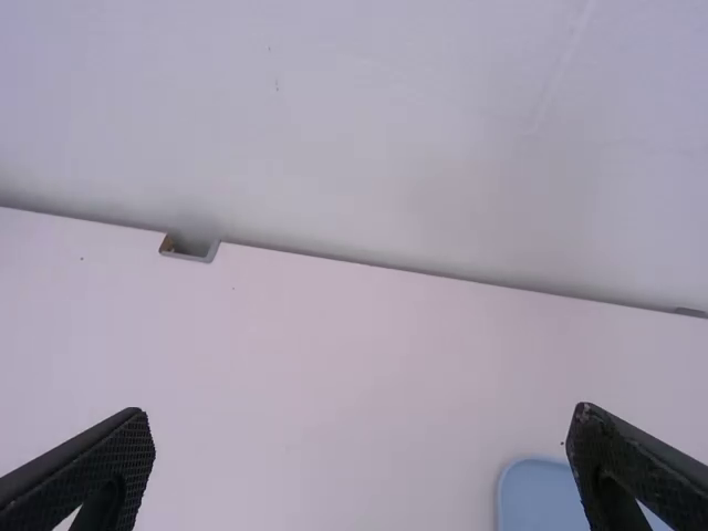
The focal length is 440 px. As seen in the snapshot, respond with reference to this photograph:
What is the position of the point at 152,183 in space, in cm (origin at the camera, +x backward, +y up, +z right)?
(-47.9, 9.7, -22.6)

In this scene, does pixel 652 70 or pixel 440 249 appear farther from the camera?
pixel 440 249

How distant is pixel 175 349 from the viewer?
1.409 feet

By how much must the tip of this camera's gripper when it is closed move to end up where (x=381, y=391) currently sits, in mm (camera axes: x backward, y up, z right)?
(-322, -81, 24)

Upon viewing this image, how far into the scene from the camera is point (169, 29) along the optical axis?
0.33 meters

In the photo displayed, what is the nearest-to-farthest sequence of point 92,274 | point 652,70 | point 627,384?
point 652,70 → point 627,384 → point 92,274

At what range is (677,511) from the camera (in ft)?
0.21

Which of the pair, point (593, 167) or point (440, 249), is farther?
point (440, 249)

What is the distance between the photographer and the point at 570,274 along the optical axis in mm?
487

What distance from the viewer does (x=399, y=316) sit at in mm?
464

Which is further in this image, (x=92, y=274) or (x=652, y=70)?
(x=92, y=274)

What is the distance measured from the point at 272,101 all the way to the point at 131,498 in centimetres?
34.2

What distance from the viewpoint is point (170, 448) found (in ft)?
1.24

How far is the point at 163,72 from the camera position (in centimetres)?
36.4

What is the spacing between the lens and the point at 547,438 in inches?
15.68

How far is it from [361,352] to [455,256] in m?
0.15

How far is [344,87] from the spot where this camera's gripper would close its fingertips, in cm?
31.1

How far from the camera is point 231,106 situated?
381mm

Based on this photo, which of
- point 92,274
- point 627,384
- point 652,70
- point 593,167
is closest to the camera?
point 652,70

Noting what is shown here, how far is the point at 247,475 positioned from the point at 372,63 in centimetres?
35.0

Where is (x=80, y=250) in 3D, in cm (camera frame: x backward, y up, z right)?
(-49.0, 2.3, -31.3)

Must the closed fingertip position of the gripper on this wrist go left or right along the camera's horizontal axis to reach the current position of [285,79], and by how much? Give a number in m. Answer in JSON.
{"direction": "left", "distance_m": 0.057}

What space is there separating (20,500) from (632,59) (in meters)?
0.38

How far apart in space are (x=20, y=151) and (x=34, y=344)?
216 mm

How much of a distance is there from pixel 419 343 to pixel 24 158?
1.577 ft

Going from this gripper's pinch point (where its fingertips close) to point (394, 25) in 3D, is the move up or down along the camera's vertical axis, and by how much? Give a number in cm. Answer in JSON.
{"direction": "up", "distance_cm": 20.7}

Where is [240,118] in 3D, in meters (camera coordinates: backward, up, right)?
(-0.390, 0.137, -0.104)
